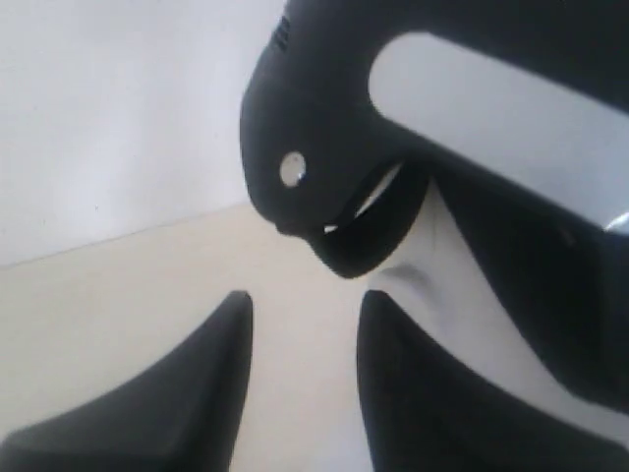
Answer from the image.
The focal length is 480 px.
Q: Which is farther out, the point at <106, 64> or the point at <231, 176>?
A: The point at <231, 176>.
Q: What distance is the point at <207, 344> from the camera at?
A: 8.7 cm.
Q: Let me know the depth of the point at <116, 165>.
A: 54.0 cm.
